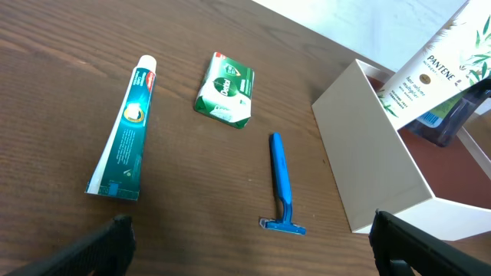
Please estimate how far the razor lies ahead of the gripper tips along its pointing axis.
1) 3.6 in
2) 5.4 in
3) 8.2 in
1
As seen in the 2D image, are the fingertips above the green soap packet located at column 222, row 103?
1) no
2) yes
1
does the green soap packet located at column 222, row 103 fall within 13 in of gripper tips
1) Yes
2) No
1
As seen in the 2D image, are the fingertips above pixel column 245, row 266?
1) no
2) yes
2
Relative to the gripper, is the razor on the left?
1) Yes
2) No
2
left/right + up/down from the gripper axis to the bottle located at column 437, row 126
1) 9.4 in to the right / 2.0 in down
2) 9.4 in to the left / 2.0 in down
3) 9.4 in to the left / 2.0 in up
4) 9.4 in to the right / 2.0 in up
1
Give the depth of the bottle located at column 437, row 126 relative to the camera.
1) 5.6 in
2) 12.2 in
2
